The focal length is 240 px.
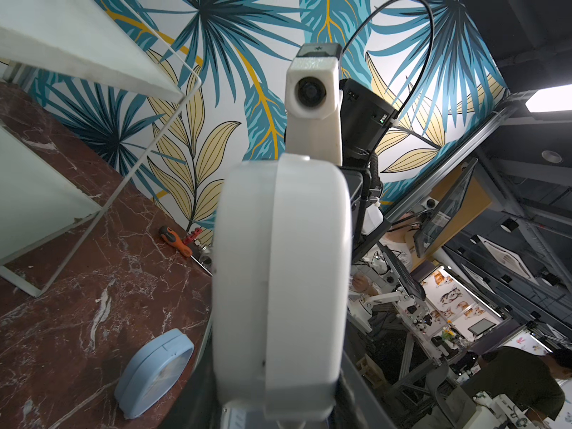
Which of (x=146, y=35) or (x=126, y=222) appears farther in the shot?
(x=146, y=35)

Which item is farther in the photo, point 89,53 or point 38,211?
point 38,211

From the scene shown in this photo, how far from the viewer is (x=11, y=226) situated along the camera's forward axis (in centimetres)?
19.9

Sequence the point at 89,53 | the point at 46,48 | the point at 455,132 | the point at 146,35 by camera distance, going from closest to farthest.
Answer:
1. the point at 46,48
2. the point at 89,53
3. the point at 146,35
4. the point at 455,132

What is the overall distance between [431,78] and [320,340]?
2.744 ft

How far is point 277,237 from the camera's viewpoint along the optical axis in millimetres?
67

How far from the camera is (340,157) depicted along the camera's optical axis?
0.668 feet

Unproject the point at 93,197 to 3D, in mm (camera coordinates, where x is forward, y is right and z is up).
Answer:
(525, -441, 37)

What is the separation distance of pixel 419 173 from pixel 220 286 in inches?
33.56

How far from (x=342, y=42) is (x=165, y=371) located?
2.540ft

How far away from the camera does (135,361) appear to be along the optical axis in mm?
293

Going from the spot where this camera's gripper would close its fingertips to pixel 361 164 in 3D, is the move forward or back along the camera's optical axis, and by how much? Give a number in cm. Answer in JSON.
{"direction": "forward", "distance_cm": 17.5}

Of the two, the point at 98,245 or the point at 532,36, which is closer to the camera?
the point at 98,245

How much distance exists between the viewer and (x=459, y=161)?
757mm

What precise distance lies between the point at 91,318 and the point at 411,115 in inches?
34.22

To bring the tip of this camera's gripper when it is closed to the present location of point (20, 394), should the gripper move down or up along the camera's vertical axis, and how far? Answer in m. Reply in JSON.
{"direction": "down", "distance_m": 0.135}

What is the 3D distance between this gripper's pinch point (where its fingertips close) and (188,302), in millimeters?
507

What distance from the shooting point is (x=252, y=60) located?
64.3 cm

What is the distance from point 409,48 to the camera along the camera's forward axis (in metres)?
0.663

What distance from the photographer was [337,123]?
181mm

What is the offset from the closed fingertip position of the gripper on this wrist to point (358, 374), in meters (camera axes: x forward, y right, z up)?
(-0.020, 0.027, 0.004)

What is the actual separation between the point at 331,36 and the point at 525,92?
545 millimetres

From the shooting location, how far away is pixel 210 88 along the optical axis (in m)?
0.655

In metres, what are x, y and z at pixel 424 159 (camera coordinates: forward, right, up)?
(0.771, 0.428, 0.160)

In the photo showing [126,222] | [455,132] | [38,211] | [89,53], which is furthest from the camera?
[455,132]

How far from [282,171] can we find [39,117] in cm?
81.9

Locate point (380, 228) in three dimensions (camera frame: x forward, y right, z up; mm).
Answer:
(535, 205, -28)
